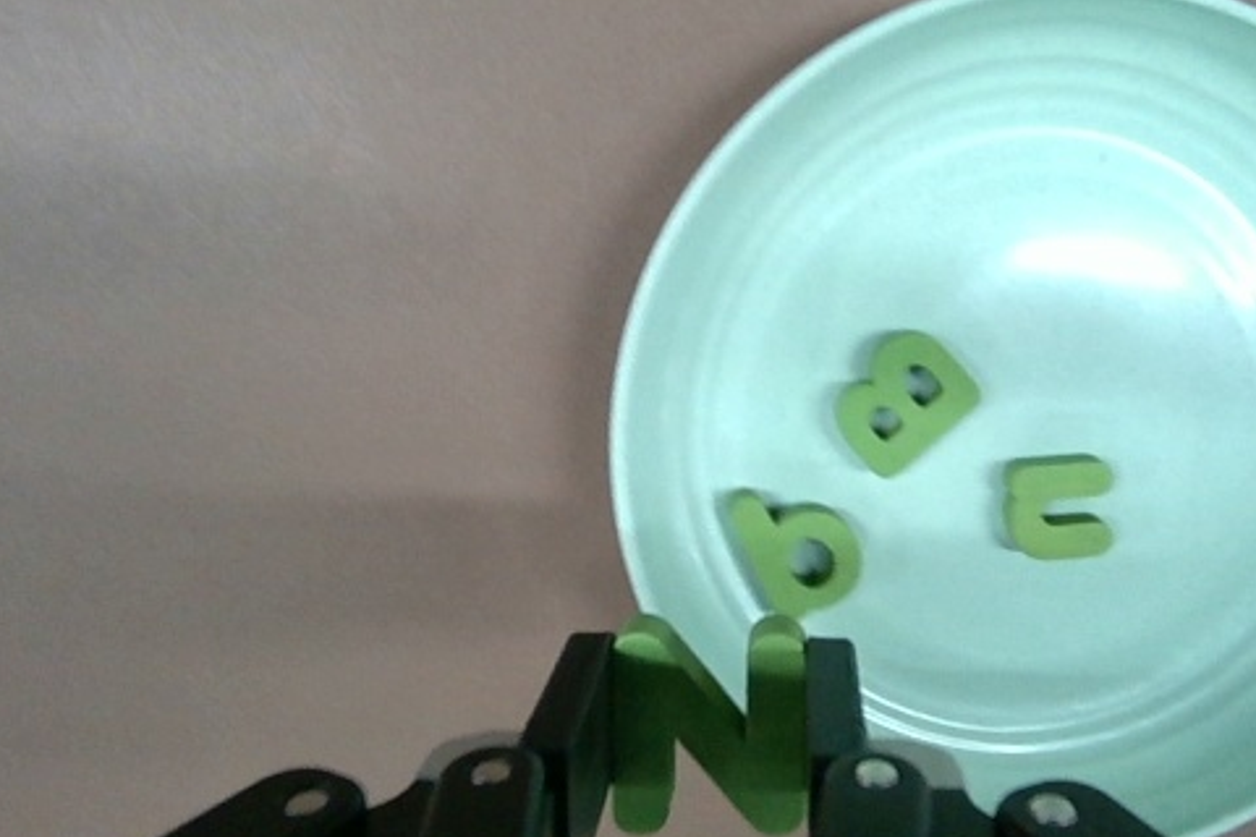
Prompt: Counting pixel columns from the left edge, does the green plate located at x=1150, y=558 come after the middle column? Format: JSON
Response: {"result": "yes"}

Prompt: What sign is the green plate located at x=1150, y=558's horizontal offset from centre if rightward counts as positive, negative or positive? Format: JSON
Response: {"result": "positive"}

